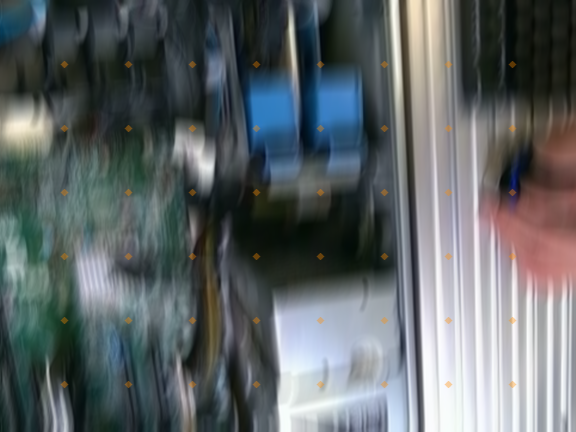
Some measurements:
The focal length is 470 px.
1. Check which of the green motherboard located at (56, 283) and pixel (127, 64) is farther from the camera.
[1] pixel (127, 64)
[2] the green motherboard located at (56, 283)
[2]
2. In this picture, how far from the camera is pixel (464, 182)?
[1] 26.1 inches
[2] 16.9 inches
[2]
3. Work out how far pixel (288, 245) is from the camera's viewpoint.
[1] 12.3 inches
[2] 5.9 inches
[1]
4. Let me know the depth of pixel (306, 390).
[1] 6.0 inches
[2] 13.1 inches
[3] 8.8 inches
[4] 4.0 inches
[3]
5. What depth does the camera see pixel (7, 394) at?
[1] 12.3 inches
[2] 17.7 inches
[1]
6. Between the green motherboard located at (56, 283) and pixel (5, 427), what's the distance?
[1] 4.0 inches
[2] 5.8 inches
[1]
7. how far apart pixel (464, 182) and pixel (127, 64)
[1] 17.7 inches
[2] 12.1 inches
[2]
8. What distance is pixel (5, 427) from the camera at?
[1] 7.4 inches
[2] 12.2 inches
[2]
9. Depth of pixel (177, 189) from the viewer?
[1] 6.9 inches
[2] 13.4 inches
[2]
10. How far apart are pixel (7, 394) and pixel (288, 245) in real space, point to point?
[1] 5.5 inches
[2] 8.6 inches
[2]
